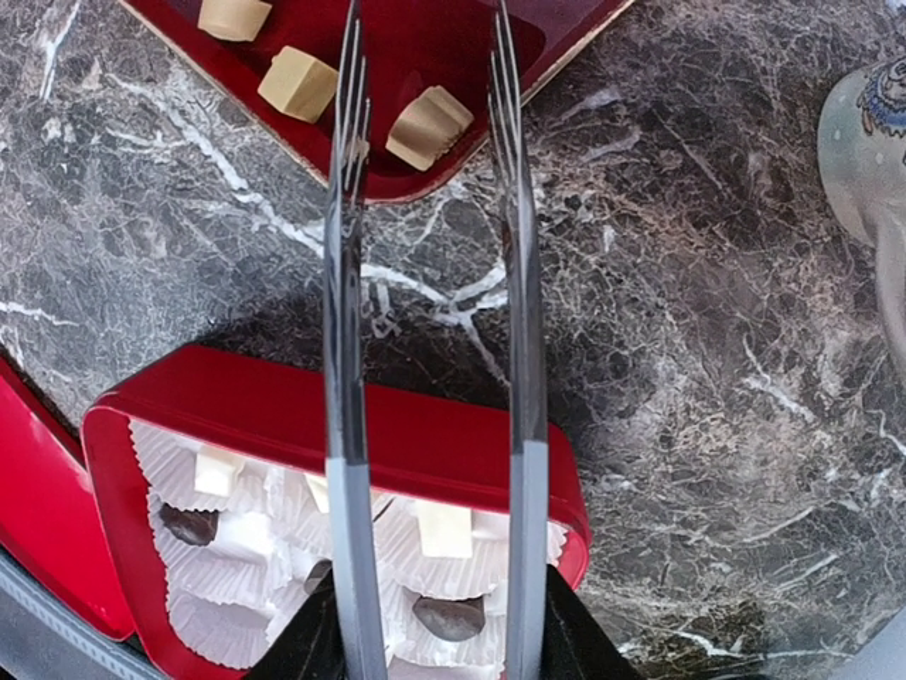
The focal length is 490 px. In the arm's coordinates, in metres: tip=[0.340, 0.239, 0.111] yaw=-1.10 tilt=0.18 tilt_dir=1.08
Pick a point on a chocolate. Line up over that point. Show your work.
Chocolate: at (450, 619)
Where the gripper would land: (458, 469)
Error right in the picture ~ -0.004 m
Error up in the picture ~ -0.102 m
Picture right, in the arm's axes = (cos(yaw), sin(yaw)) = (cos(-1.10), sin(-1.10)) = (0.454, -0.891)
Picture up, in the arm's axes = (-sin(yaw), cos(yaw)) = (0.891, 0.454)
Move = error right * picture right + error up * picture up = -0.004 * (0.454, -0.891) + (-0.102) * (0.891, 0.454) = (-0.093, -0.043) m
Target = tip + move = (0.340, 0.239) + (-0.093, -0.043) = (0.247, 0.196) m
Length of the move = sqrt((-0.093)**2 + (-0.043)**2) = 0.102 m
Lined up before the move (within 0.02 m)? 0.102 >= 0.02, so no
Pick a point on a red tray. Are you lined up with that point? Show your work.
Red tray: at (422, 43)
Where the gripper would land: (458, 469)
Error right in the picture ~ -0.015 m
Error up in the picture ~ 0.131 m
Picture right, in the arm's axes = (cos(yaw), sin(yaw)) = (cos(-1.10), sin(-1.10)) = (0.454, -0.891)
Picture up, in the arm's axes = (-sin(yaw), cos(yaw)) = (0.891, 0.454)
Move = error right * picture right + error up * picture up = -0.015 * (0.454, -0.891) + 0.131 * (0.891, 0.454) = (0.110, 0.073) m
Target = tip + move = (0.340, 0.239) + (0.110, 0.073) = (0.450, 0.312) m
Length of the move = sqrt(0.110**2 + 0.073**2) = 0.132 m
Lined up (within 0.02 m)? 0.132 >= 0.02, so no
